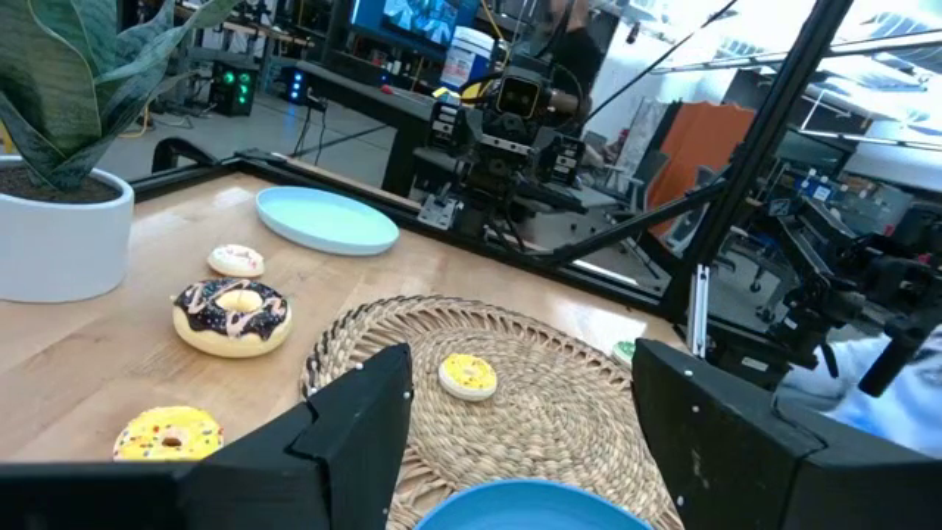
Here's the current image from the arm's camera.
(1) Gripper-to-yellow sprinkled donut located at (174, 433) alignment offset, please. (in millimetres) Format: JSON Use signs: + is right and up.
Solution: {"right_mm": -174, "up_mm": -115}
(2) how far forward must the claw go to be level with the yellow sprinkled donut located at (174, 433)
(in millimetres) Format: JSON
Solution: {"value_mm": 114}
